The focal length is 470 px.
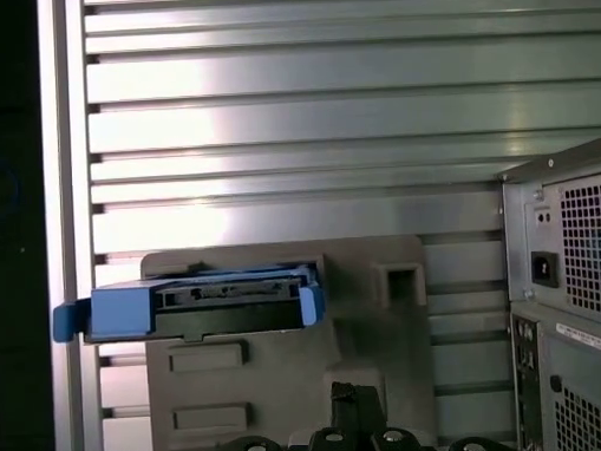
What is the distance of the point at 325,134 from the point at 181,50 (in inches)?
5.24

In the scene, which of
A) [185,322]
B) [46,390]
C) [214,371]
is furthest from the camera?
[46,390]

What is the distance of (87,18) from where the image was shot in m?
0.38

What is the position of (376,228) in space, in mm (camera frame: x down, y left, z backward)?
(2, -60, -365)

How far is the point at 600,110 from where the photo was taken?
1.187 feet

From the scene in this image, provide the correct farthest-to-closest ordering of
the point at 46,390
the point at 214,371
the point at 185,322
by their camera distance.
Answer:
the point at 46,390 > the point at 214,371 > the point at 185,322

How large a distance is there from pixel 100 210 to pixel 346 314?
0.21 m

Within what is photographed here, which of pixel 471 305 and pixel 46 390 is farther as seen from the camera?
pixel 46 390

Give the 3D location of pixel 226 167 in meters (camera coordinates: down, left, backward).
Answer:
(-0.046, 0.058, -0.371)

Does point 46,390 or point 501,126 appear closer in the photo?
point 501,126

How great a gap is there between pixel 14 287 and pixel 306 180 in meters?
1.10

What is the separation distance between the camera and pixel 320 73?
37.0 centimetres

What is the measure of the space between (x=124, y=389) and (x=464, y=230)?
11.53 inches

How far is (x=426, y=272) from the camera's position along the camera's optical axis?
1.190 feet

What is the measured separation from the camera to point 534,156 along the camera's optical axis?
36.3 cm

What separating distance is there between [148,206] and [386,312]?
8.03 inches

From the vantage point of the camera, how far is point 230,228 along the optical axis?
0.37 metres

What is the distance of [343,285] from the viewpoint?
0.36 meters

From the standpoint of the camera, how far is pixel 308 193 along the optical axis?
0.37 m

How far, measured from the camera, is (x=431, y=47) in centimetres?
36.7

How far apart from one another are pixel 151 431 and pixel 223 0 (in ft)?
1.12

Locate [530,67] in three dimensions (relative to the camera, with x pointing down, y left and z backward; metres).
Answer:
(-0.128, -0.186, -0.364)

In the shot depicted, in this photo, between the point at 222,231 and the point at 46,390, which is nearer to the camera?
the point at 222,231
